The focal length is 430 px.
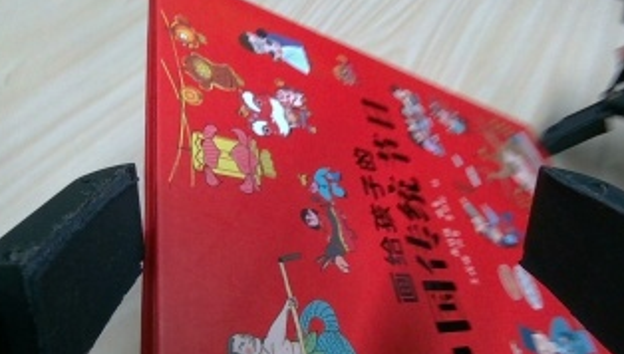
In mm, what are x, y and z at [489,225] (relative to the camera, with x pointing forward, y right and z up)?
(196, 79, -21)

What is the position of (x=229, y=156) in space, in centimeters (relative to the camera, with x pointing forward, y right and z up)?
(12.3, -2.4, 0.6)

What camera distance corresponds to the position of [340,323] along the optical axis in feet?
0.350

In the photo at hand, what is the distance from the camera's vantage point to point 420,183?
18.4cm

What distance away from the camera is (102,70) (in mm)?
269

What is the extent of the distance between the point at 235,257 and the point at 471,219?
12.6 centimetres

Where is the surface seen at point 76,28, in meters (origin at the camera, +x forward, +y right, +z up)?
(0.285, -0.162, 0.102)

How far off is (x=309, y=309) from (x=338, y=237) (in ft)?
0.107

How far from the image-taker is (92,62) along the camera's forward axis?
27.1 cm

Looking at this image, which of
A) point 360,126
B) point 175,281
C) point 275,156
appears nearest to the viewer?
point 175,281

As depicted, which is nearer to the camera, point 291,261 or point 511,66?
point 291,261

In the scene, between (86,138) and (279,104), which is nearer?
(279,104)

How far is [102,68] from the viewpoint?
0.270m

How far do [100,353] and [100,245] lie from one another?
0.140 metres

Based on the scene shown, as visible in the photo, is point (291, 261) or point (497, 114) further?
point (497, 114)

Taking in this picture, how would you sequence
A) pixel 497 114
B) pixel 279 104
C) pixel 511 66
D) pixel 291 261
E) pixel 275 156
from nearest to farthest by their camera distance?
pixel 291 261 → pixel 275 156 → pixel 279 104 → pixel 497 114 → pixel 511 66

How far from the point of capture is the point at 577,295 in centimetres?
8.5

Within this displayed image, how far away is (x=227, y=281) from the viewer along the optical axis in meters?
0.095

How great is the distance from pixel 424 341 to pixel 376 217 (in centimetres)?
4.5

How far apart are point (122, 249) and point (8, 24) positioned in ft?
0.927

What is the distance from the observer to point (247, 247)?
103 mm

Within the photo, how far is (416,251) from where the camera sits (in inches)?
6.17

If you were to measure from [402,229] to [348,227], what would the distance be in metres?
0.030
